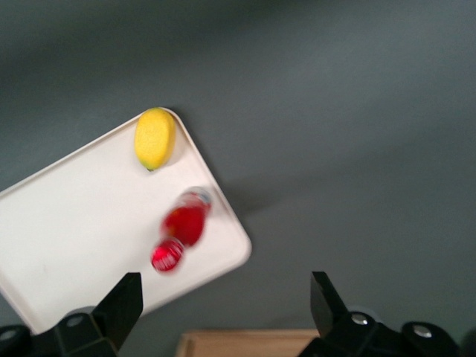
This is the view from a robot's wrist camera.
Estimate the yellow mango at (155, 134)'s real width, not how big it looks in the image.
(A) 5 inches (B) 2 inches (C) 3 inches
B

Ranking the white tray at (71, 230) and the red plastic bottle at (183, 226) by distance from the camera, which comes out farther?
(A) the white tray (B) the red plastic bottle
A

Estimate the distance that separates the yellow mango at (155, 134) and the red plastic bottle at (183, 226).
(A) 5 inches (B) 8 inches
A

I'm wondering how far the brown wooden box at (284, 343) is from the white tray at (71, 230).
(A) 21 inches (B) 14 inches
B

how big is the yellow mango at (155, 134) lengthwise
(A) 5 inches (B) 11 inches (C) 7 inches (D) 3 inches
D

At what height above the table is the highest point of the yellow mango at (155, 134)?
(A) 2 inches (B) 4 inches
A

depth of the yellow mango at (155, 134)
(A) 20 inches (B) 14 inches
B

